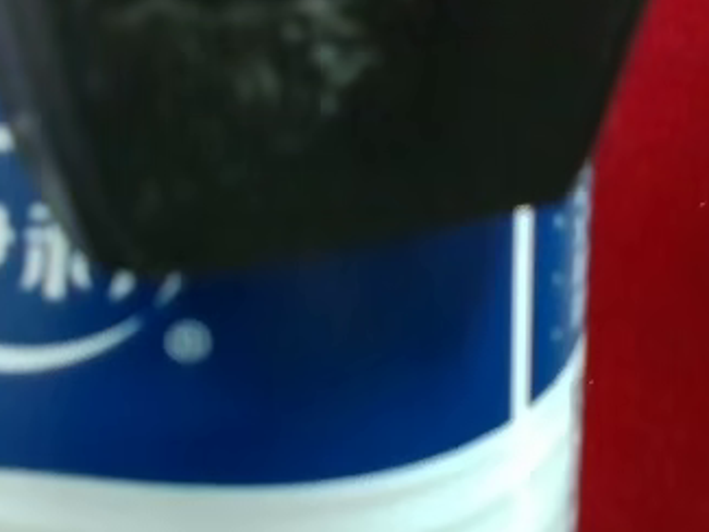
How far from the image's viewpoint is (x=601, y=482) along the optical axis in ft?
1.28

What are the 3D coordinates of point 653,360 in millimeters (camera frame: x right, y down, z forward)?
(89, 28, 399)

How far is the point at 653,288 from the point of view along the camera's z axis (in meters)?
0.40

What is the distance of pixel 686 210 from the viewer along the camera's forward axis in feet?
1.34

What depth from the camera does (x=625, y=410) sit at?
0.40 metres

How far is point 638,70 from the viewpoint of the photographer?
423 millimetres

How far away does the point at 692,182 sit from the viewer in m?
0.41

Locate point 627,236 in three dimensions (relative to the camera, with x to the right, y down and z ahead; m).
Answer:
(0.083, -0.009, 0.409)

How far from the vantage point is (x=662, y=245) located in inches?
16.03

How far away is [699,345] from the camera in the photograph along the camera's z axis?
398 mm

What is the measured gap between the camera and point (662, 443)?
0.39 m
